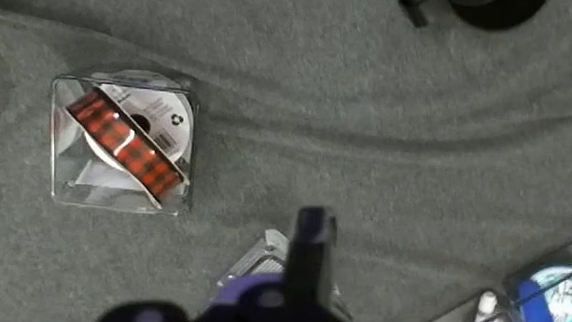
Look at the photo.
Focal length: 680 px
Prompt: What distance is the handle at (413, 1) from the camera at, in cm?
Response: The depth of the handle at (413, 1) is 52.9 centimeters.

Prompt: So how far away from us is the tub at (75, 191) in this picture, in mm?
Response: Looking through the camera, the tub at (75, 191) is about 621 millimeters away.

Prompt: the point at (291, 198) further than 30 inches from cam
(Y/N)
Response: N

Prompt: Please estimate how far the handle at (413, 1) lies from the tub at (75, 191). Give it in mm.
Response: The 3D distance between the handle at (413, 1) and the tub at (75, 191) comes to 329 millimeters.

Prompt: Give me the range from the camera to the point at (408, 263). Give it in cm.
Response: The distance from the camera to the point at (408, 263) is 65.6 centimeters.

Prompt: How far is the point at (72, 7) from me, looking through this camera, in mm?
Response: Seen from the camera, the point at (72, 7) lies at a depth of 572 millimeters.

